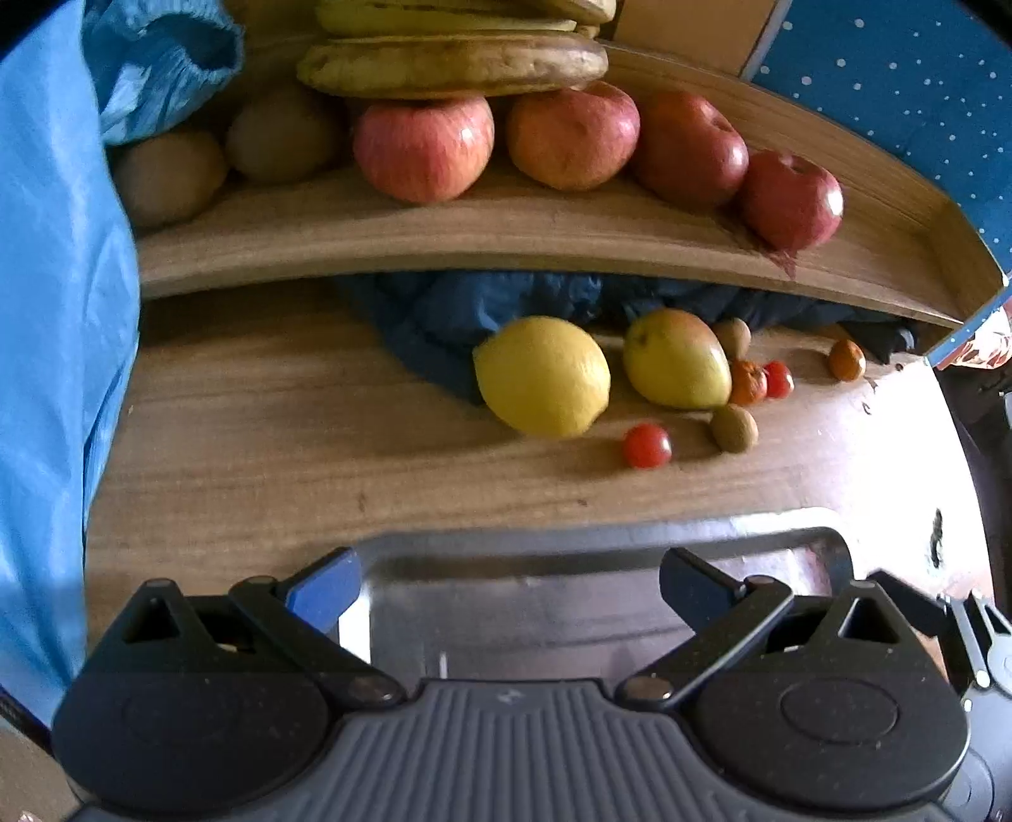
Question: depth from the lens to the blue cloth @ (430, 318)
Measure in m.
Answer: Roughly 0.222 meters.

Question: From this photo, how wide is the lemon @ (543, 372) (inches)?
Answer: My estimate is 2.4 inches.

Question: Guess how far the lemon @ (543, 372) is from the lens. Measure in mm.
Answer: Depth: 202 millimeters.

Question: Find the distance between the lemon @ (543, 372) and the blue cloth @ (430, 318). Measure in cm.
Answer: Just about 6.4 centimeters.

